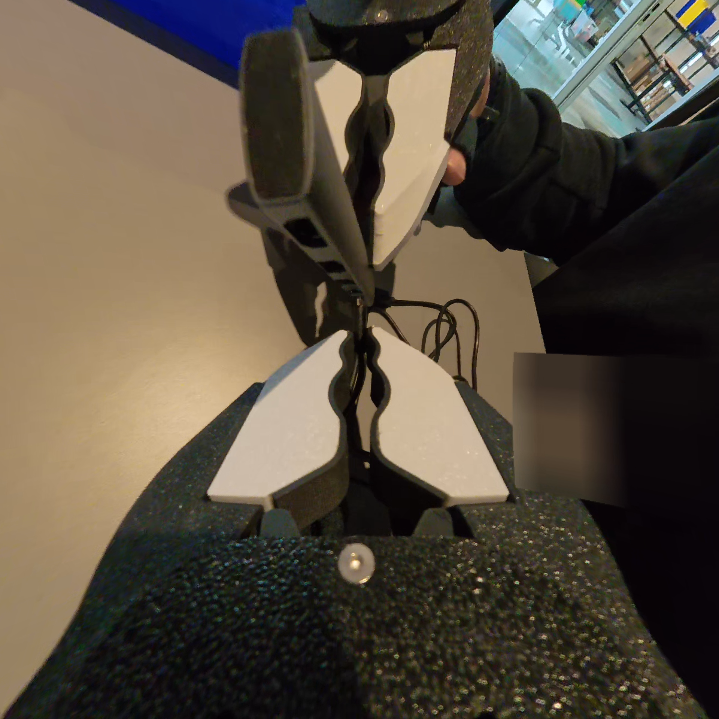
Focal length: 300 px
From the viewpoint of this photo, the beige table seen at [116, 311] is 6 inches away.
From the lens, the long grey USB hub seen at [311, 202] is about 2 inches away.
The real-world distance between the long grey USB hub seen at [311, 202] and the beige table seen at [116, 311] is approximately 5 inches.
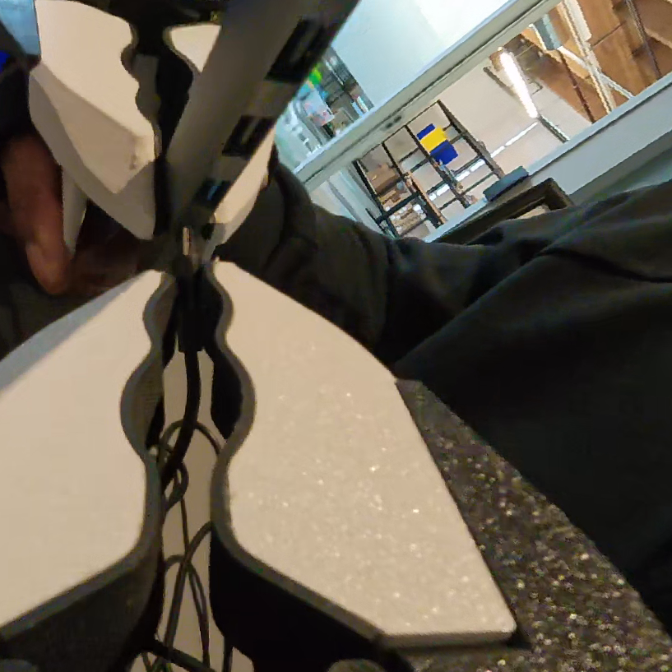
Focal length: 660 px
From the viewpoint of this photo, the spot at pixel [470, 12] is 154 inches away.
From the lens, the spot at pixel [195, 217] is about 5 inches away.
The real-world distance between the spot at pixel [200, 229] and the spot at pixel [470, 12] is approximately 166 inches.
